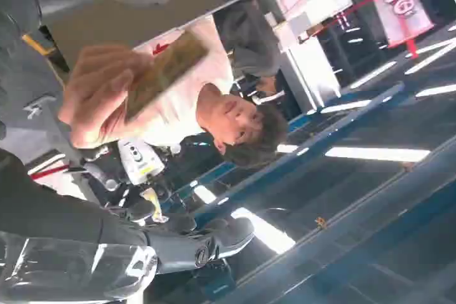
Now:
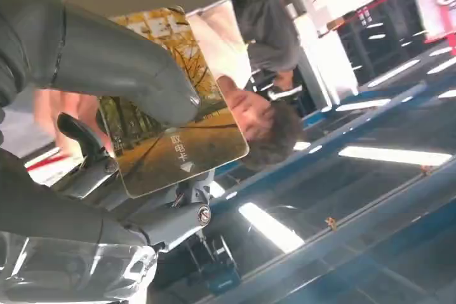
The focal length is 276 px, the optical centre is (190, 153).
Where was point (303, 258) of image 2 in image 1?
[296, 258]
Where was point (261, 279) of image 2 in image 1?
[255, 282]
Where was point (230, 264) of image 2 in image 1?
[225, 269]
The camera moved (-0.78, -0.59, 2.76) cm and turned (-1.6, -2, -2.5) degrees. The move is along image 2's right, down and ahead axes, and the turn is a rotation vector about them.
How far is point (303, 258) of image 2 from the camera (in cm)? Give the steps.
In image 1: (296, 258)
Lens distortion: small
With the camera's turn undone = (296, 258) rotated by (1.6, 2, 2.5) degrees = (301, 255)
Shift in y = 255 − 258 = -3 px, too small to triangulate
Depth ≈ 225.1 cm
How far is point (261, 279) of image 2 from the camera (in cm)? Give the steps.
In image 1: (255, 282)
Lens distortion: small
With the camera's turn undone = (255, 282) rotated by (1.6, 2, 2.5) degrees = (259, 277)
Shift in x = 259 − 261 = -2 px, too small to triangulate
Depth ≈ 224.0 cm
